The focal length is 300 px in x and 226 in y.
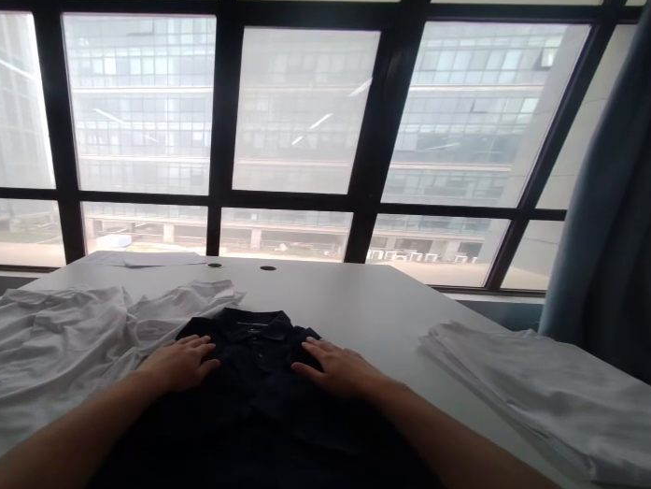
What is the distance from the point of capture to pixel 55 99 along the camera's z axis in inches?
43.81

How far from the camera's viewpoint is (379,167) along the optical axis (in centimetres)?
177.8

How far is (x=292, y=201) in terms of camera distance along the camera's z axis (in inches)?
63.77

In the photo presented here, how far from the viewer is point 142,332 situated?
481 millimetres

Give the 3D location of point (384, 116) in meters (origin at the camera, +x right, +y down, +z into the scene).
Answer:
(0.265, -0.836, 1.649)

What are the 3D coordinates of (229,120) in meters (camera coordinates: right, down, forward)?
(-0.456, -0.814, 1.404)

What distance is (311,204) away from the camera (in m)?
1.666

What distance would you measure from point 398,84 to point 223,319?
1715mm

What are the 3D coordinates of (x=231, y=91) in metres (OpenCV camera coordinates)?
(-0.438, -0.983, 1.384)

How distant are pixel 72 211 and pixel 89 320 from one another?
1.350 m

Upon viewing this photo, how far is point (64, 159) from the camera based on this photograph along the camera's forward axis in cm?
121.1

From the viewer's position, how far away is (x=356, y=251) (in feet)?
6.299

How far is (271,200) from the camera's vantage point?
156.8 centimetres

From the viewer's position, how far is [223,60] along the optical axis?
1.339 meters

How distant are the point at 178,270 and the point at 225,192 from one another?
67.7 centimetres

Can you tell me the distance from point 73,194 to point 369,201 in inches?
63.89
